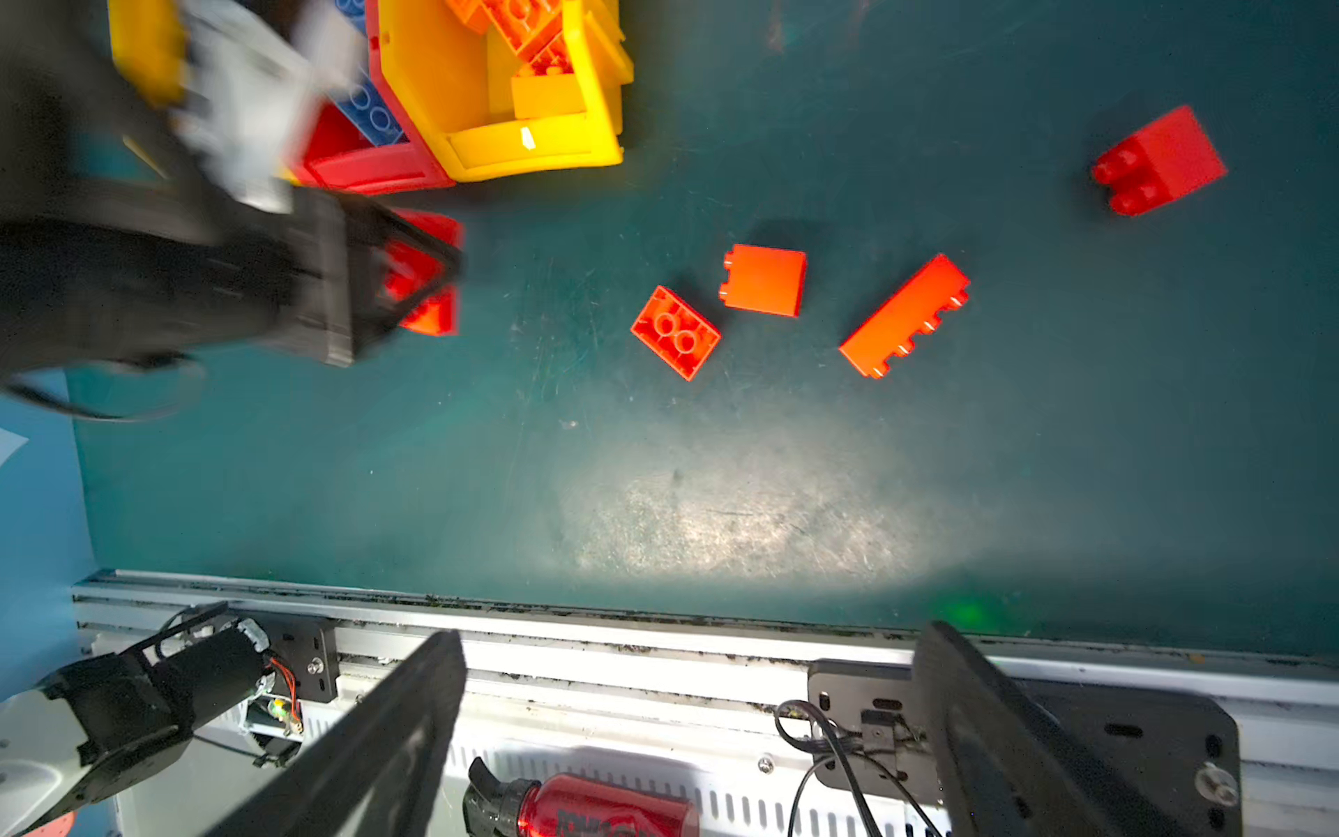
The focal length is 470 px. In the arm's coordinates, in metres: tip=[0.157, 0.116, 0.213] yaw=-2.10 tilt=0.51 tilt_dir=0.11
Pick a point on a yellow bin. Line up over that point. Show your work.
Yellow bin: at (467, 79)
Where the gripper would land: (770, 454)
Offset right in the picture ≈ -0.194 m
Offset up in the picture ≈ 0.225 m
Picture right, in the arm's axes = (cos(yaw), sin(yaw)) = (cos(-2.10), sin(-2.10)) = (-0.505, -0.863)
Picture up, in the arm's axes = (-sin(yaw), cos(yaw)) = (0.863, -0.505)
Move = offset right · picture right + offset up · picture up = -0.194 · (-0.505, -0.863) + 0.225 · (0.863, -0.505) = (0.292, 0.054) m
Target = tip + move = (0.157, 0.116) + (0.292, 0.054) = (0.449, 0.170) m
Distance to move = √(0.292² + 0.054²) = 0.297 m
Lined up already (within 0.02 m)? 0.297 ≥ 0.02, so no
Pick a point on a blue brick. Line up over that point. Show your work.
Blue brick: at (365, 109)
Where the gripper would land: (770, 454)
Offset right in the picture ≈ -0.269 m
Offset up in the picture ≈ 0.212 m
Picture right, in the arm's axes = (cos(yaw), sin(yaw)) = (cos(-2.10), sin(-2.10)) = (-0.505, -0.863)
Picture up, in the arm's axes = (-sin(yaw), cos(yaw)) = (0.863, -0.505)
Move = offset right · picture right + offset up · picture up = -0.269 · (-0.505, -0.863) + 0.212 · (0.863, -0.505) = (0.319, 0.125) m
Target = tip + move = (0.157, 0.116) + (0.319, 0.125) = (0.476, 0.241) m
Distance to move = √(0.319² + 0.125²) = 0.343 m
Lined up already (within 0.02 m)? 0.343 ≥ 0.02, so no
